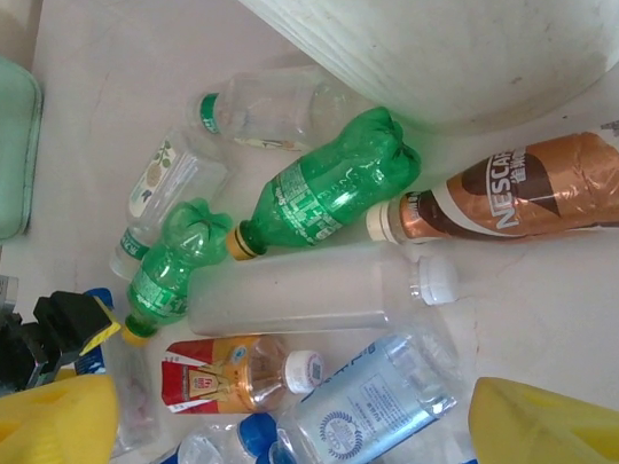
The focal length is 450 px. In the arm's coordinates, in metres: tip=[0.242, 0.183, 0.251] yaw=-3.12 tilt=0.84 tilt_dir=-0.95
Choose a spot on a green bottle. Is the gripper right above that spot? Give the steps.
Green bottle: at (327, 190)
Going straight down, the gripper lands at: (487, 350)
Gap right in the picture: about -0.086 m
Gap up in the picture: about 0.106 m
Picture right, in the arm's axes = (cos(yaw), sin(yaw)) = (cos(-3.12), sin(-3.12)) = (-1.000, -0.022)
Picture up, in the arm's axes = (-sin(yaw), cos(yaw)) = (0.022, -1.000)
Move = gap right * picture right + gap up * picture up = -0.086 * (-1.000, -0.022) + 0.106 * (0.022, -1.000) = (0.088, -0.104) m
Target = tip + move = (0.242, 0.183) + (0.088, -0.104) = (0.330, 0.079) m
Distance to move = sqrt(0.088^2 + (-0.104)^2) = 0.136 m
Lined up (within 0.02 m)? 0.136 >= 0.02, so no
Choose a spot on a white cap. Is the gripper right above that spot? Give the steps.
White cap: at (439, 276)
Going straight down, the gripper lands at: (487, 350)
Gap right in the picture: about -0.017 m
Gap up in the picture: about 0.044 m
Picture right, in the arm's axes = (cos(yaw), sin(yaw)) = (cos(-3.12), sin(-3.12)) = (-1.000, -0.022)
Picture up, in the arm's axes = (-sin(yaw), cos(yaw)) = (0.022, -1.000)
Move = gap right * picture right + gap up * picture up = -0.017 * (-1.000, -0.022) + 0.044 * (0.022, -1.000) = (0.018, -0.044) m
Target = tip + move = (0.242, 0.183) + (0.018, -0.044) = (0.260, 0.139) m
Distance to move = sqrt(0.018^2 + (-0.044)^2) = 0.048 m
Lined up (within 0.02 m)? 0.048 >= 0.02, so no
